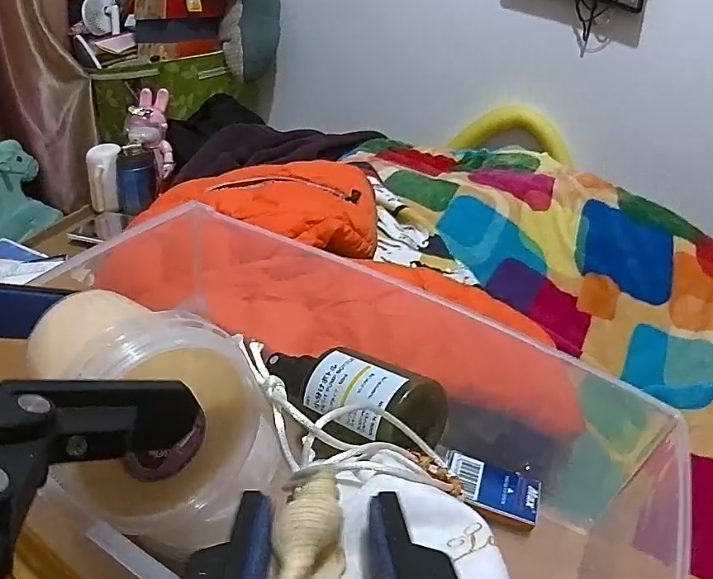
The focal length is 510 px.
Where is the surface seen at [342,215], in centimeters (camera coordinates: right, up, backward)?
(-1.0, 5.7, -39.0)

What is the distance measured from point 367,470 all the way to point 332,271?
11.1 centimetres

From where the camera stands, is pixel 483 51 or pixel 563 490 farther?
pixel 483 51

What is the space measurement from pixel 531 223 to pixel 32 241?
3.139ft

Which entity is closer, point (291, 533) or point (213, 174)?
point (291, 533)

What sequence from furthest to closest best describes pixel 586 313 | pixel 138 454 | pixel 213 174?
pixel 213 174
pixel 586 313
pixel 138 454

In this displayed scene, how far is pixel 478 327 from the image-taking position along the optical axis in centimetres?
20.6

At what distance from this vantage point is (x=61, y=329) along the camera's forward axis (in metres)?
0.138

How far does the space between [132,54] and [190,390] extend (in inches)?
69.66

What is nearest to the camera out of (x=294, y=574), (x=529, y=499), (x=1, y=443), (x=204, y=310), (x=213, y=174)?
(x=1, y=443)

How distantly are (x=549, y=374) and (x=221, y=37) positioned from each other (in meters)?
1.778

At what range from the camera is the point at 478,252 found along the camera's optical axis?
25.78 inches

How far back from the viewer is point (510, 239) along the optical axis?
0.677 m

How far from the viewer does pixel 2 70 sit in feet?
4.447

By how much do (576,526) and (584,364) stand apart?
0.273 feet

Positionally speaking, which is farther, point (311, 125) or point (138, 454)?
point (311, 125)

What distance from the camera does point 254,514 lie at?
3.93 inches

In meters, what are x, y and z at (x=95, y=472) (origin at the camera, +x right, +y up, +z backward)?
(-0.066, -0.045, -0.112)

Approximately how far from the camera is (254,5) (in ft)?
5.063

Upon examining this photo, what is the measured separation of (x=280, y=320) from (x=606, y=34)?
4.799ft

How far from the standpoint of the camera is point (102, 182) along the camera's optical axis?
995 millimetres

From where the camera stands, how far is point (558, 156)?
146.3 cm

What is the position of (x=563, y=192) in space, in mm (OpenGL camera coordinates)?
(323, 161, -748)
